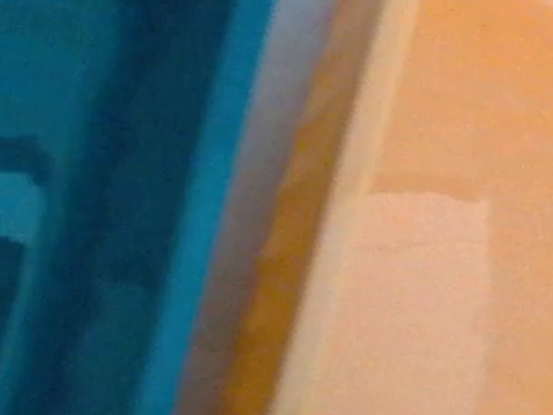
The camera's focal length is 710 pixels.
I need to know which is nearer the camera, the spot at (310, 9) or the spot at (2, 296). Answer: The spot at (2, 296).
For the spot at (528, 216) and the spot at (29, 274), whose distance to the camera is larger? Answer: The spot at (528, 216).
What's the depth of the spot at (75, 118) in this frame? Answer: 15.6 centimetres.
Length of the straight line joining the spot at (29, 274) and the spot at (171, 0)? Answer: 6.3 centimetres.
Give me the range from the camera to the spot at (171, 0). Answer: 15.0 centimetres.
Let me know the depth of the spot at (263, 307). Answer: 15.4 centimetres.
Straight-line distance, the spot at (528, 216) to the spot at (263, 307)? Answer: 8.5 centimetres.
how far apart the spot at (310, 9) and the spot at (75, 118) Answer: 6.5 centimetres.
